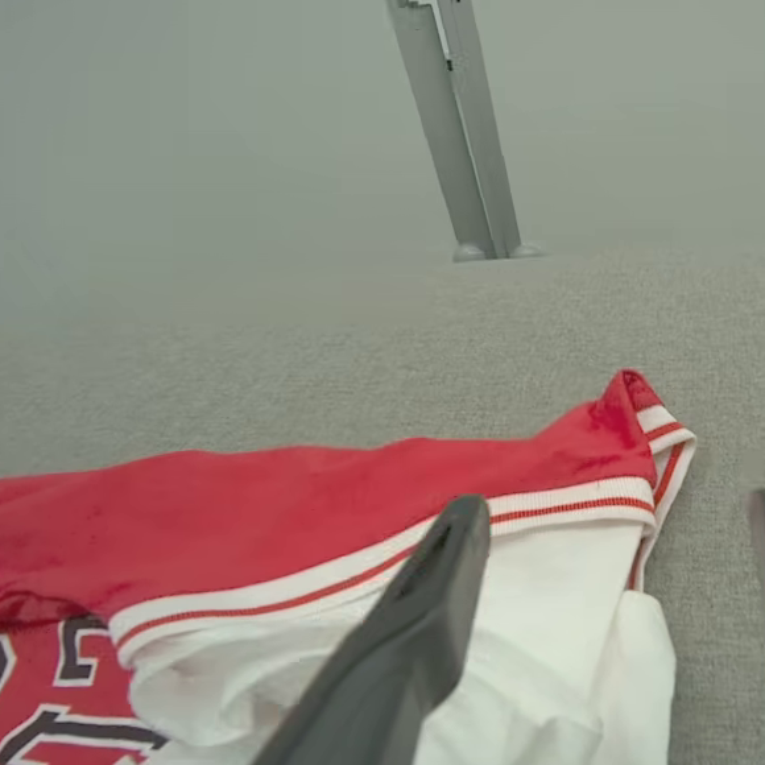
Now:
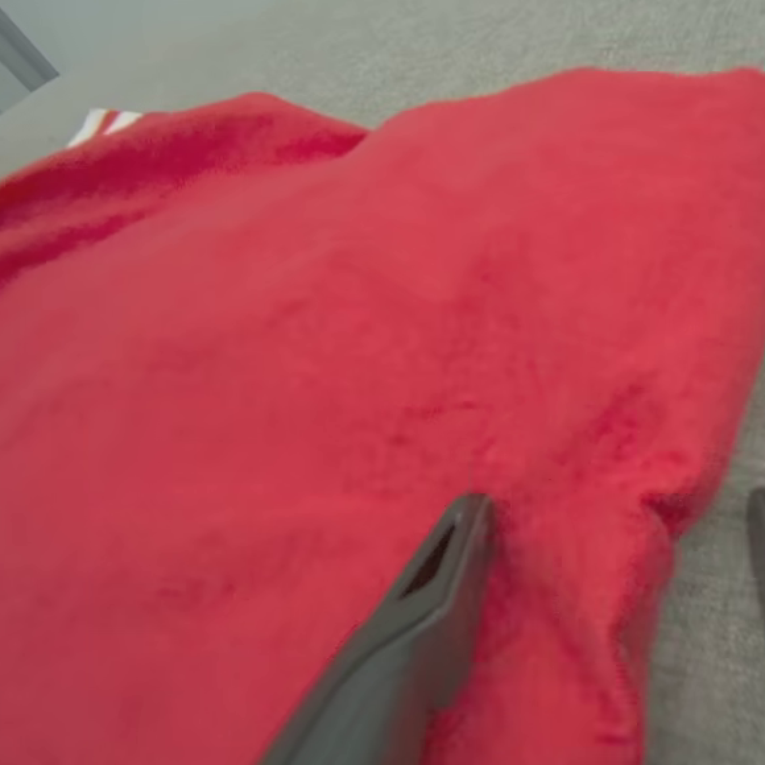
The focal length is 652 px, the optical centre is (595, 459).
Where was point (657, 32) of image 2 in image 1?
[342, 356]
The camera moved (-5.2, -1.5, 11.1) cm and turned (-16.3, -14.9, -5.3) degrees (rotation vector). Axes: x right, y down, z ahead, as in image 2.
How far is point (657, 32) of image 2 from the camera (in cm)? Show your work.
Same point in image 1: (342, 356)
Lens distortion: small
Without the rotation = (342, 356) rotated by (16.3, 14.9, 5.3) degrees = (529, 148)
Shift in x = 529 - 657 = -128 px
Pixels from centre = 529 - 595 = -66 px
Depth = (focal length * move right - pixels from centre * move ahead) / shift = (652 * (-5.2) - (-66) * 11.1) / (-128) = (-3390.4 - (-732.6)) / (-128) = -2657.8 / (-128) = 20.8 cm
